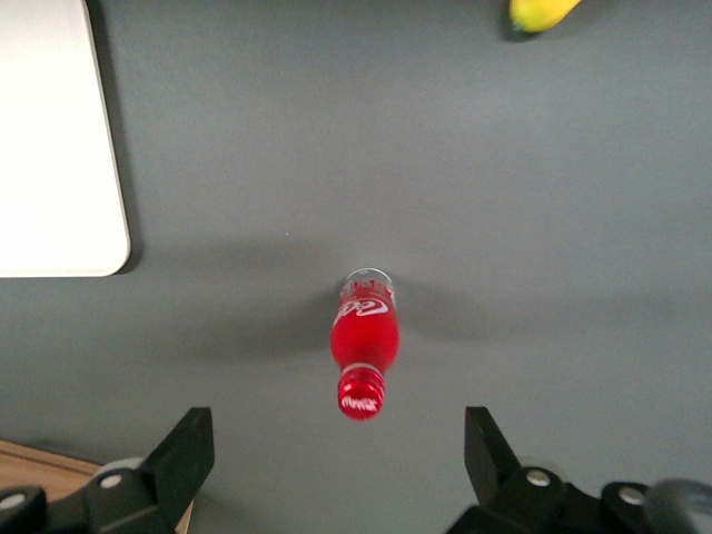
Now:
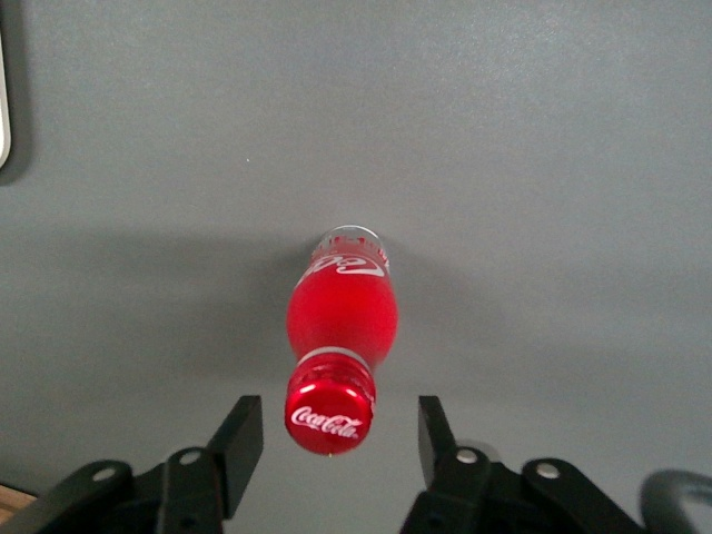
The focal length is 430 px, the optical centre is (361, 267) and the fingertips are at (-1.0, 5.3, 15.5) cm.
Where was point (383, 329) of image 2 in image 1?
[389, 347]
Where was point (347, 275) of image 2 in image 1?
[363, 316]
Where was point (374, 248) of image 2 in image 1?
[381, 287]
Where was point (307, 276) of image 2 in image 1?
[339, 319]
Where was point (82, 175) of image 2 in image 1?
[178, 260]
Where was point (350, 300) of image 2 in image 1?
[367, 333]
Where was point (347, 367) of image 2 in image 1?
[367, 374]
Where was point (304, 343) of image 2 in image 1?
[343, 361]
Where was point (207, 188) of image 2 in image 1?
[262, 255]
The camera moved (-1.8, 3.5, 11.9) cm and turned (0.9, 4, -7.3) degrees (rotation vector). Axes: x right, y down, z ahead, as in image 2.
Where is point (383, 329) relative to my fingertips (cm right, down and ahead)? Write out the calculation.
Match in image 1: (389, 347)
Lens distortion: small
Corrected for the turn = (389, 347) rotated by (-0.9, -4, 7.3) degrees = (348, 355)
Shift in x = 348 - 383 = -35 px
Pixels from centre = 348 - 361 = -13 px
Depth = (focal length × move right - pixels from centre × move ahead) / shift = (430 × (-1.8) - (-13) × 11.9) / (-35) = (-774 - (-154.7)) / (-35) = -619.3 / (-35) = 17.7 cm
Right of the camera = (x - centre x) × depth / focal length = (383 - 361) × 17.7 / 430 = 0.9 cm
Down from the camera = (y - centre y) × depth / focal length = (329 - 267) × 17.7 / 430 = 2.6 cm
From the fingertips = (right, down, depth) - fingertips = (0.9, 2.6, 17.7) - (-1.0, 5.3, 15.5) = (1.9, -2.7, 2.2) cm
Between the fingers? no
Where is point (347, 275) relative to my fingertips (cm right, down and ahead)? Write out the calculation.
Match in image 1: (363, 316)
Lens distortion: small
Corrected for the turn = (363, 316) rotated by (-0.9, -4, 7.3) degrees = (326, 321)
Shift in y = 321 - 275 = 46 px
Pixels from centre = 321 - 267 = 54 px
Depth = (focal length × move down - pixels from centre × move ahead) / shift = (430 × 3.5 - 54 × 11.9) / 46 = (1505 - 642.6) / 46 = 862.4 / 46 = 18.7 cm
Right of the camera = (x - centre x) × depth / focal length = (347 - 361) × 18.7 / 430 = -0.6 cm
Down from the camera = (y - centre y) × depth / focal length = (275 - 267) × 18.7 / 430 = 0.3 cm
From the fingertips = (right, down, depth) - fingertips = (-0.6, 0.3, 18.7) - (-1.0, 5.3, 15.5) = (0.4, -5.0, 3.2) cm
Between the fingers? no
